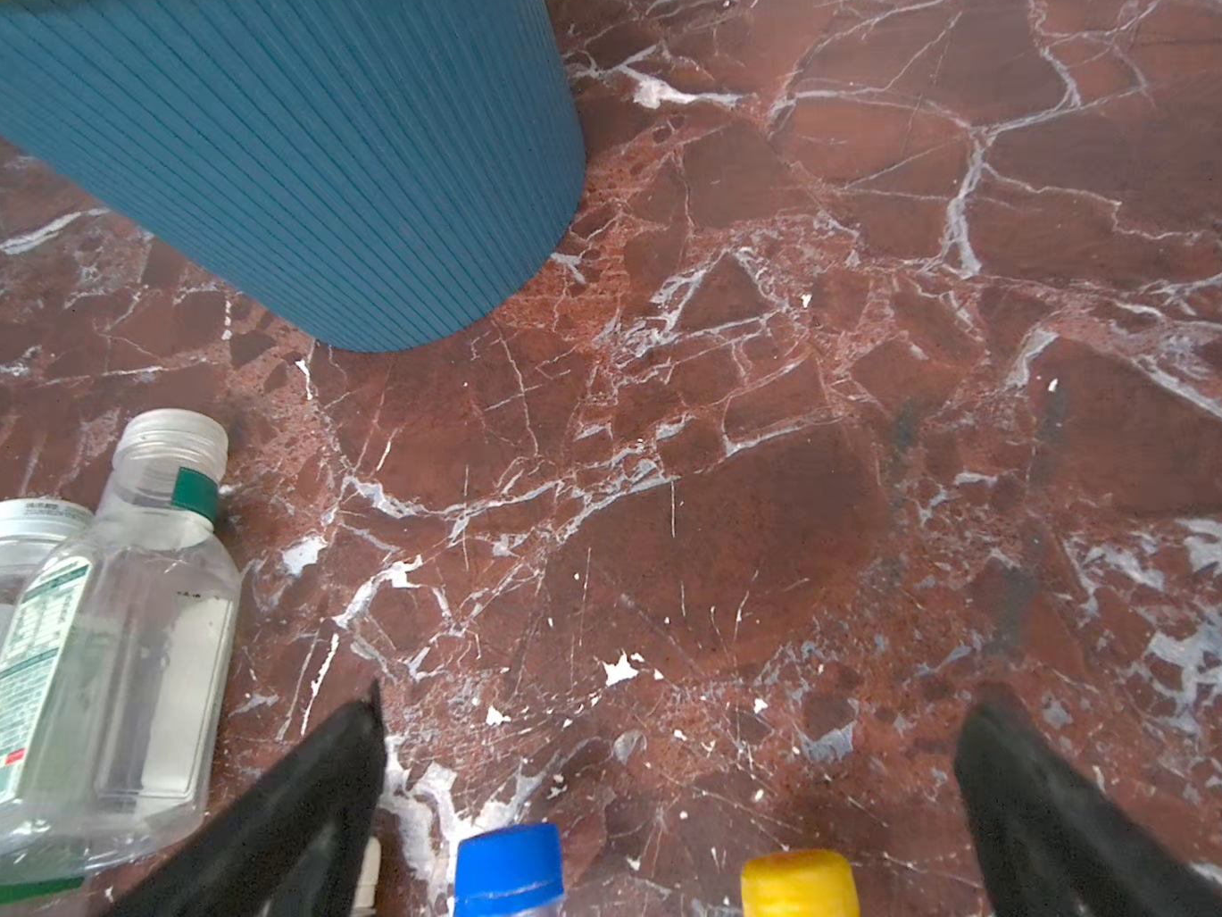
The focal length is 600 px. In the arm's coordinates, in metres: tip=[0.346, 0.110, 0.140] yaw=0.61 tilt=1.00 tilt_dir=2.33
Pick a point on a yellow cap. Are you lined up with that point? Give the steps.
Yellow cap: at (801, 881)
Going straight down, the gripper lands at: (740, 739)
Offset right in the image ≈ 0.017 m
Offset up in the image ≈ -0.030 m
Image right, in the arm's axes = (cos(yaw), sin(yaw)) = (cos(0.61), sin(0.61)) = (0.820, 0.573)
Image up, in the arm's axes = (-sin(yaw), cos(yaw)) = (-0.573, 0.820)
Move = offset right × image right + offset up × image up = 0.017 × (0.820, 0.573) + (-0.030) × (-0.573, 0.820) = (0.031, -0.015) m
New position = tip + move = (0.346, 0.110) + (0.031, -0.015) = (0.377, 0.095) m
Distance to move = √(0.031² + (-0.015)²) = 0.034 m
Lined up (within 0.02 m)? 0.034 ≥ 0.02, so no
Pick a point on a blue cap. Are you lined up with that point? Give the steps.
Blue cap: at (509, 878)
Going straight down, the gripper lands at: (740, 739)
Offset right in the image ≈ -0.062 m
Offset up in the image ≈ -0.031 m
Image right, in the arm's axes = (cos(yaw), sin(yaw)) = (cos(0.61), sin(0.61)) = (0.820, 0.573)
Image up, in the arm's axes = (-sin(yaw), cos(yaw)) = (-0.573, 0.820)
Move = offset right × image right + offset up × image up = -0.062 × (0.820, 0.573) + (-0.031) × (-0.573, 0.820) = (-0.033, -0.061) m
New position = tip + move = (0.346, 0.110) + (-0.033, -0.061) = (0.313, 0.049) m
Distance to move = √((-0.033)² + (-0.061)²) = 0.069 m
Lined up (within 0.02 m)? 0.069 ≥ 0.02, so no
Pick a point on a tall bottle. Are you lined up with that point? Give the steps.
Tall bottle: at (80, 780)
Going straight down, the gripper lands at: (740, 739)
Offset right in the image ≈ -0.208 m
Offset up in the image ≈ -0.010 m
Image right, in the arm's axes = (cos(yaw), sin(yaw)) = (cos(0.61), sin(0.61)) = (0.820, 0.573)
Image up, in the arm's axes = (-sin(yaw), cos(yaw)) = (-0.573, 0.820)
Move = offset right × image right + offset up × image up = -0.208 × (0.820, 0.573) + (-0.010) × (-0.573, 0.820) = (-0.165, -0.127) m
New position = tip + move = (0.346, 0.110) + (-0.165, -0.127) = (0.181, -0.017) m
Distance to move = √((-0.165)² + (-0.127)²) = 0.208 m
Lined up (within 0.02 m)? 0.208 ≥ 0.02, so no
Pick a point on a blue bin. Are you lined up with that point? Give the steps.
Blue bin: at (306, 100)
Going straight down, the gripper lands at: (740, 739)
Offset right in the image ≈ -0.115 m
Offset up in the image ≈ 0.169 m
Image right, in the arm's axes = (cos(yaw), sin(yaw)) = (cos(0.61), sin(0.61)) = (0.820, 0.573)
Image up, in the arm's axes = (-sin(yaw), cos(yaw)) = (-0.573, 0.820)
Move = offset right × image right + offset up × image up = -0.115 × (0.820, 0.573) + 0.169 × (-0.573, 0.820) = (-0.191, 0.073) m
New position = tip + move = (0.346, 0.110) + (-0.191, 0.073) = (0.155, 0.183) m
Distance to move = √((-0.191)² + 0.073²) = 0.204 m
Lined up (within 0.02 m)? 0.204 ≥ 0.02, so no
